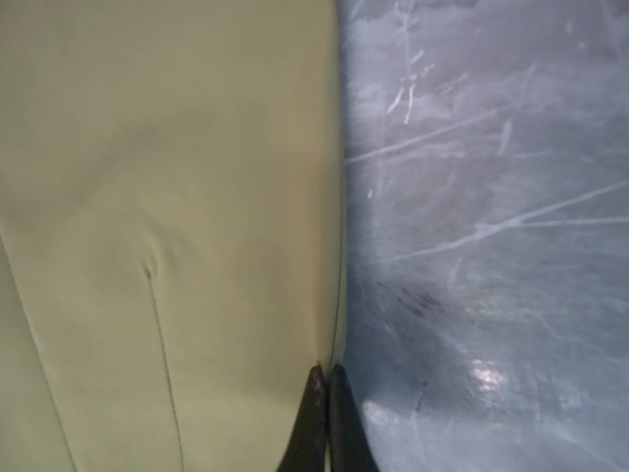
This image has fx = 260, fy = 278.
Would you say pixel (343, 441) or pixel (173, 209) is farther from the camera?
Comparing pixel (343, 441) with pixel (173, 209), the object at greater depth is pixel (173, 209).
Which is closest to the camera between pixel (470, 174) and pixel (76, 362)?
Looking at pixel (470, 174) and pixel (76, 362), the camera sits closer to pixel (470, 174).
I'd like to know the distance between pixel (76, 362) and pixel (436, 107).
The distance separating pixel (76, 362) and pixel (436, 107) is roughly 17.8 cm.
How far away does pixel (436, 107) sit from the point where this was shot?
Relative to the camera, pixel (436, 107) sits at a depth of 9.2 cm.
Estimate how far from the lens pixel (266, 115) is.
Pixel (266, 115) sits 10.2 cm from the camera.
What distance is pixel (25, 186) from the camera at?
From where the picture was taken, pixel (25, 186) is about 12.0 cm away.
